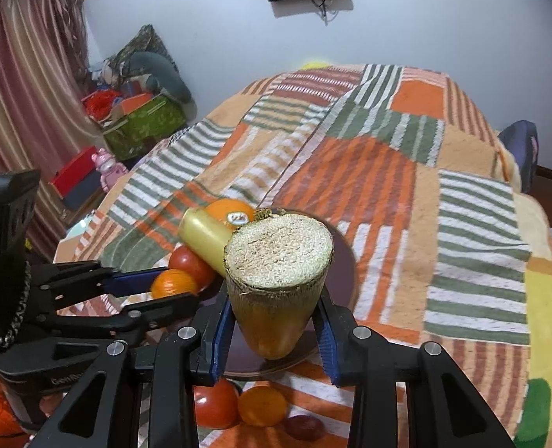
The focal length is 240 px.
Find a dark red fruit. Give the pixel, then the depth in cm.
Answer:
(305, 427), 11.7 cm

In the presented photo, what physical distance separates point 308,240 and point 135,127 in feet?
4.994

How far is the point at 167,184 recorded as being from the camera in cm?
39.4

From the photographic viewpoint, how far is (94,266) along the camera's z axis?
15.4 cm

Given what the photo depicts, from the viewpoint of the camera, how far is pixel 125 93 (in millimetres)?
1168

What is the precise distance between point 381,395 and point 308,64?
140.3 cm

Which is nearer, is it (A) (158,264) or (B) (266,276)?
(B) (266,276)

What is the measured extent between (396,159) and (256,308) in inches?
13.38

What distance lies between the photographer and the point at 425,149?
0.333m

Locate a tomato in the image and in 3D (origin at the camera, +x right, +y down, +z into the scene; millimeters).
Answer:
(215, 404), at (-40, 121, 125)

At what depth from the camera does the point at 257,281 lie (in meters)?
0.072

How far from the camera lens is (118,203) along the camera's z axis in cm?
37.6

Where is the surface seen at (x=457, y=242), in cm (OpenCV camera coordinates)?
(18.9, 1.8, 19.9)

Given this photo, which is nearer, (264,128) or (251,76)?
(264,128)

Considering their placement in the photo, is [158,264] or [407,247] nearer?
[407,247]

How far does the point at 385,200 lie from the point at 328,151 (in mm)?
127

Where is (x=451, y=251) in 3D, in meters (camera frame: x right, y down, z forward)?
(0.173, 0.026, 0.190)

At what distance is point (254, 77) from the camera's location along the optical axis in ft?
4.099

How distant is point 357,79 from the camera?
1.608ft
